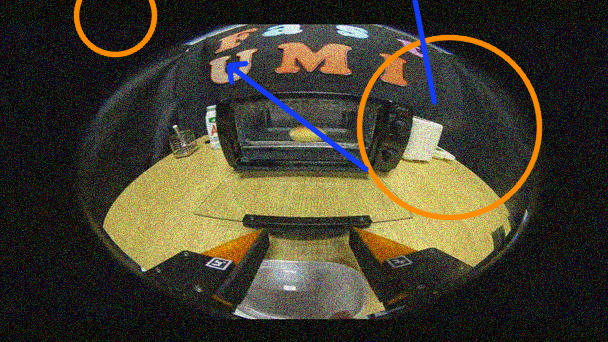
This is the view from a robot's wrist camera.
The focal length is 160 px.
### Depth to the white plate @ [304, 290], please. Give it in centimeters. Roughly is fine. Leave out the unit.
11

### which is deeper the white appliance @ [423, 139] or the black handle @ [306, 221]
white appliance

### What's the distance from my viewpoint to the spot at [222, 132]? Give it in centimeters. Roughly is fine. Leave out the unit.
26

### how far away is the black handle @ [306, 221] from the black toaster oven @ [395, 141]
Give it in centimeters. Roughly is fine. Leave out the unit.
23

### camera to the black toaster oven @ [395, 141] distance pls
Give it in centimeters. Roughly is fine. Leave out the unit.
25

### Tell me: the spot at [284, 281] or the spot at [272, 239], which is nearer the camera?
spot at [284, 281]

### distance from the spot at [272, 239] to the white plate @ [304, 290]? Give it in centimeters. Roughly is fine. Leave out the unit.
9

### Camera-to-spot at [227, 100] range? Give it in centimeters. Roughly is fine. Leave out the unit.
22

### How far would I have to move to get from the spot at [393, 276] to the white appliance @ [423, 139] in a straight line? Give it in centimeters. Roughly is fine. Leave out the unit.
44

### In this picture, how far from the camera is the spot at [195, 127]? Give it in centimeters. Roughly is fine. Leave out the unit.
81

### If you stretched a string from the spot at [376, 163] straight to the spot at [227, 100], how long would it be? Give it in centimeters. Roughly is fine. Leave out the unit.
32

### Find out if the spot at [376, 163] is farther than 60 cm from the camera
no

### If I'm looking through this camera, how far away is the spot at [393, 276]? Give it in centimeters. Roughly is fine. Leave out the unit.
5

